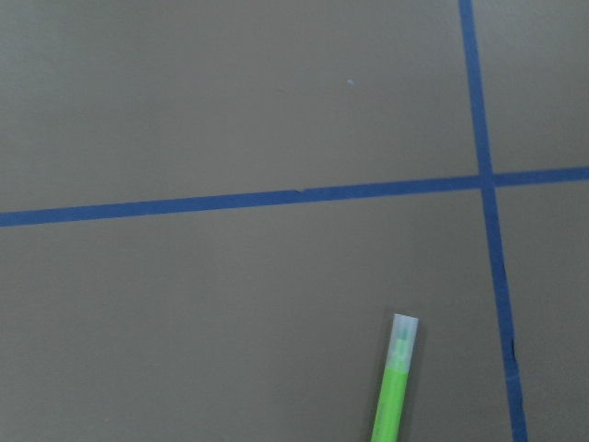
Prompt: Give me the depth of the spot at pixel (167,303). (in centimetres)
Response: approx. 25.2cm

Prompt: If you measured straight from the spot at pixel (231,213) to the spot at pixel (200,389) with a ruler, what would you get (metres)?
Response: approx. 0.105m

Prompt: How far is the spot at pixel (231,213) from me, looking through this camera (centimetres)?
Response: approx. 25.8cm

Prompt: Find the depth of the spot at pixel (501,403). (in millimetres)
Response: approx. 247mm

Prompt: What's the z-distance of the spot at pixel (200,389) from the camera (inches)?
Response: approx. 9.8in

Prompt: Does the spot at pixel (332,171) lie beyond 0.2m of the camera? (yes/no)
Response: yes

